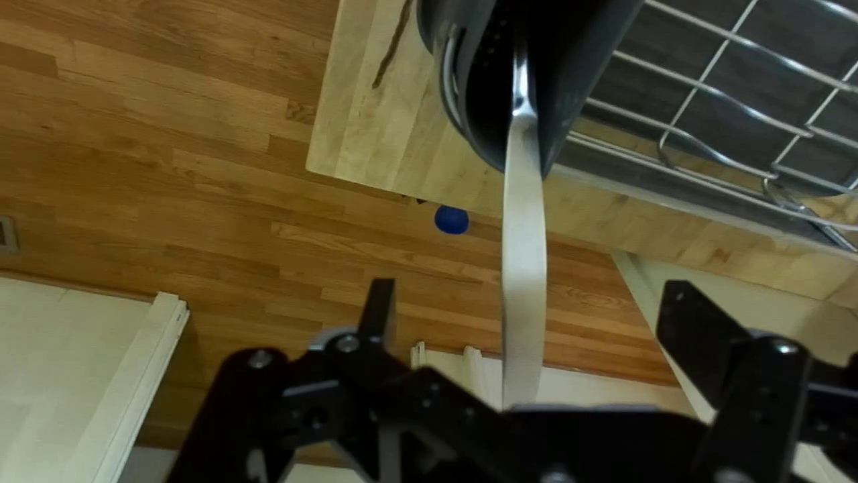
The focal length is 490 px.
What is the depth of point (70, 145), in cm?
133.3
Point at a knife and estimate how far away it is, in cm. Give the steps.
Location: (525, 235)
Opposite edges: (502, 234), (545, 234)
Apparent size = 545 − 502 = 43 px
Real size ≈ 1.9 cm
Depth = focal length × real size ÷ apparent size = 490 × 1.9 ÷ 43 = 21.7 cm
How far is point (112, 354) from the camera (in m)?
1.513
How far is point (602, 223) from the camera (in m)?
0.430
